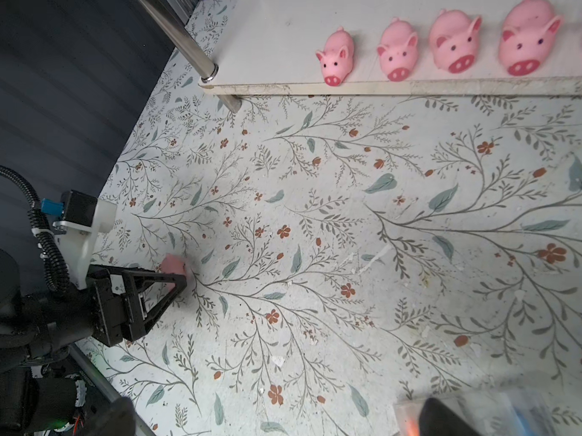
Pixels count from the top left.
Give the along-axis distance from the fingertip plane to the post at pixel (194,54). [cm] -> 39.2 centimeters.
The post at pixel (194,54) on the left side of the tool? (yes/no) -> Yes.
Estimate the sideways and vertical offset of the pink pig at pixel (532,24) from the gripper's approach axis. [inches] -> Right 7.1 inches and up 5.1 inches.
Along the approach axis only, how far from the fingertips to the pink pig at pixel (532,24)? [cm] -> 17.9 centimeters.
